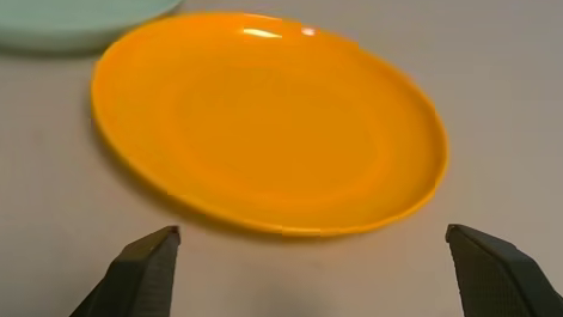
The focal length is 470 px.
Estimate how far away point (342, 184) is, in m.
0.246
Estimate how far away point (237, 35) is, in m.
0.306
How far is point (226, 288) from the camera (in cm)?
19.8
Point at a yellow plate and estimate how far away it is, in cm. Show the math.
Pixel: (267, 117)
Edges: (91, 81), (444, 169)
Span in pixels = sqrt((444 - 91)**2 + (169 - 81)**2) = 364 px
Actual span ~ 18.8 cm
Distance = focal length * actual span / span in pixels = 470 * 18.8 / 364 = 24.3 cm
